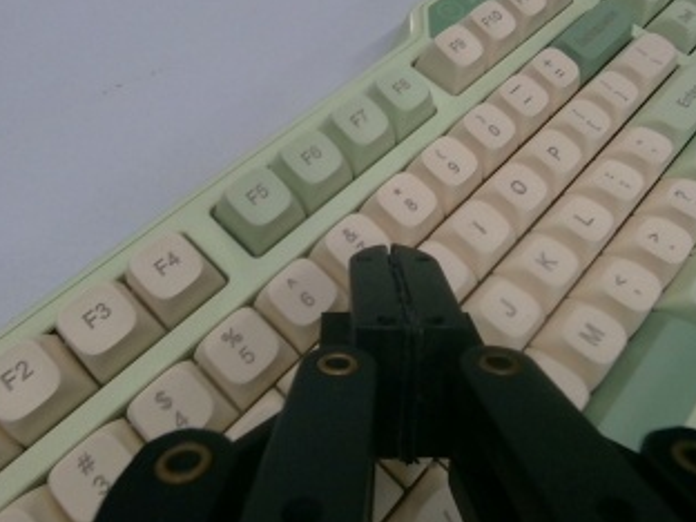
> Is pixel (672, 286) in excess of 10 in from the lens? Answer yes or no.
No.
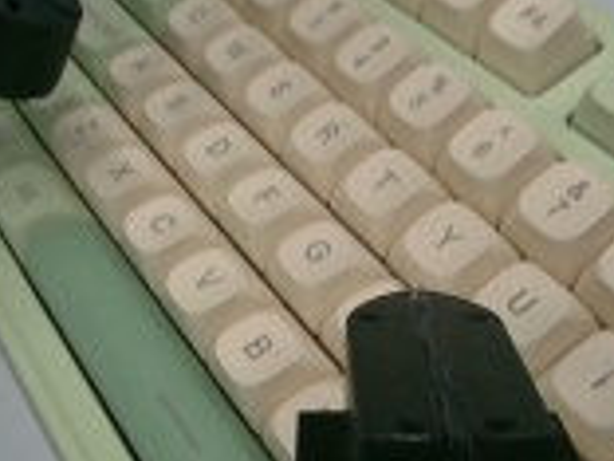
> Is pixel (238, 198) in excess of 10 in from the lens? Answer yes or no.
No.
